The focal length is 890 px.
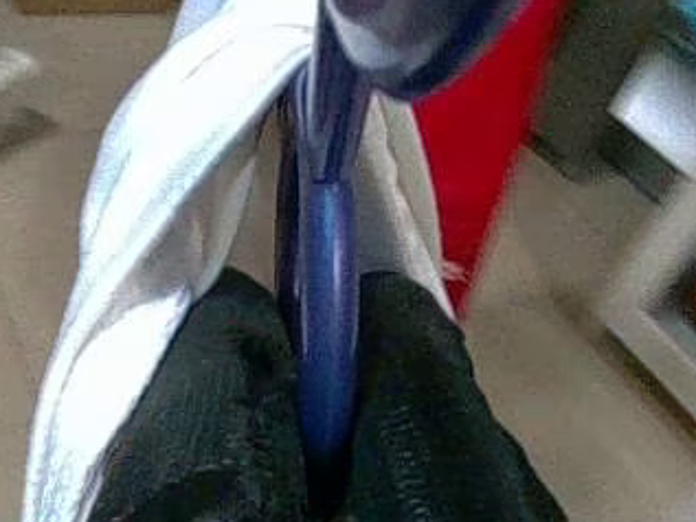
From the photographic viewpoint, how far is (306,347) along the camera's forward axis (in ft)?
0.240

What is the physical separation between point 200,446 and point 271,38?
50mm

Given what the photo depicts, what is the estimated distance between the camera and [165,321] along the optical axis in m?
0.078

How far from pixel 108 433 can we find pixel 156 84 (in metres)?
0.045

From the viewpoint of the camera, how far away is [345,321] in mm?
73

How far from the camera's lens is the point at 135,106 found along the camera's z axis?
10.2 cm

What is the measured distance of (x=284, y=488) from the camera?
61mm

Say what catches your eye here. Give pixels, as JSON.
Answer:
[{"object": "blue hanger", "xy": [330, 266]}]

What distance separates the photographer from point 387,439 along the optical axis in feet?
0.214

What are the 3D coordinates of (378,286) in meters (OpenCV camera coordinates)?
(0.003, 0.002, 0.088)

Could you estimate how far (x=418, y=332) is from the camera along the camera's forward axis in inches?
3.07

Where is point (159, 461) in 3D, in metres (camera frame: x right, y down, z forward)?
(-0.013, 0.014, 0.061)

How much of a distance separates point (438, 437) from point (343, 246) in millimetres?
20

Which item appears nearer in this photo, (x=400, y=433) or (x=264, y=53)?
(x=400, y=433)

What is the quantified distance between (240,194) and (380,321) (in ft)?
0.060

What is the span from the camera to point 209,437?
2.44 inches
